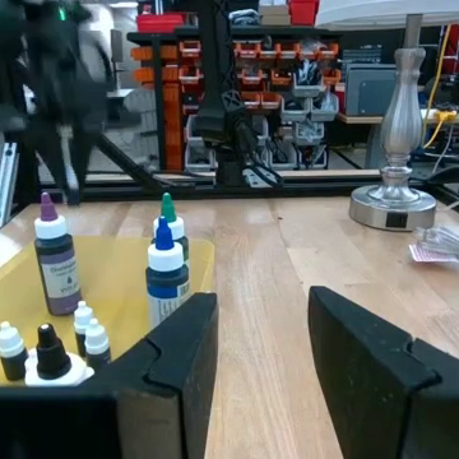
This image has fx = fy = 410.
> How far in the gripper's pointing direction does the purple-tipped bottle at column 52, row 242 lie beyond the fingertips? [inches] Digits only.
9.8
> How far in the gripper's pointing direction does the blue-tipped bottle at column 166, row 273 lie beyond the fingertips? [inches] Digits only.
6.1
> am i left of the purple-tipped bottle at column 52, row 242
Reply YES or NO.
NO
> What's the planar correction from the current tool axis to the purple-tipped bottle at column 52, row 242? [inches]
left 6.6 and down 3.4
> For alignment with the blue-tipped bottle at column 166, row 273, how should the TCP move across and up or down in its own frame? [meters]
left 0.050 and down 0.069
